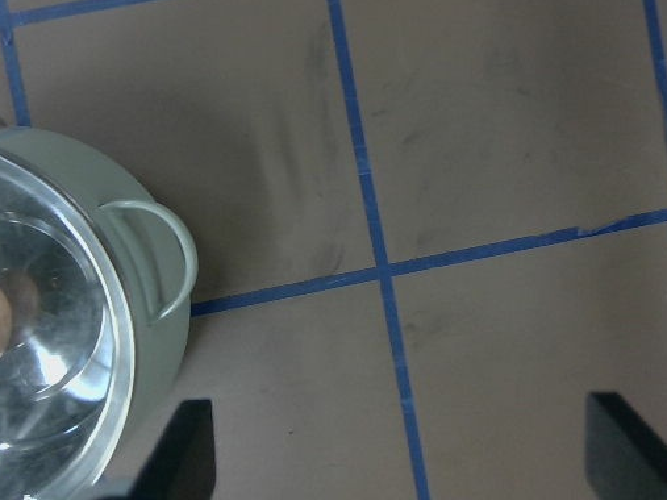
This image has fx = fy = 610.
With respect to the gripper tips, the lateral displacement of the pot at pixel (61, 273) is 21 cm to the left.
In the pointing direction, the distance still to close between the jaws and the pot at pixel (61, 273) is 25 cm.
